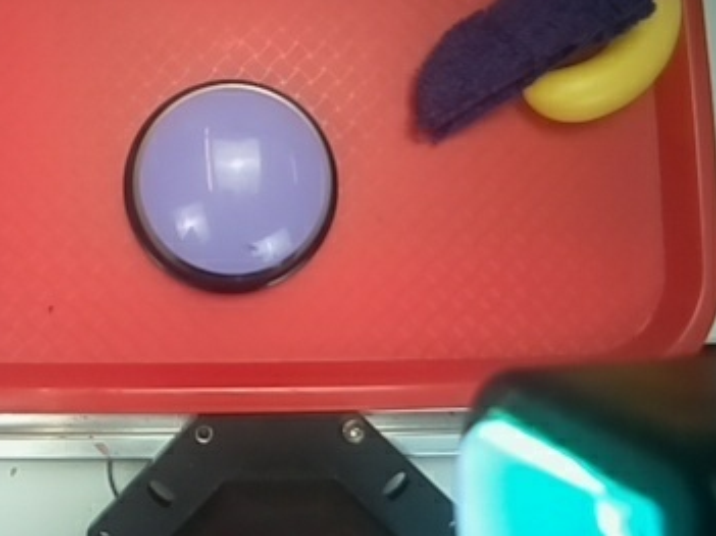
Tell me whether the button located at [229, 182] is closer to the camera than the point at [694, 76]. Yes
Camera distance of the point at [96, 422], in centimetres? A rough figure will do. 27 cm
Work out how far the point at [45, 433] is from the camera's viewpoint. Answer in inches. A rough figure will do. 10 in
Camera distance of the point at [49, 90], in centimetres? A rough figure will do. 26 cm
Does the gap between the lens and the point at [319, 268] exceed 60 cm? No
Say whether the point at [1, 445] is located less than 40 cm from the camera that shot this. Yes
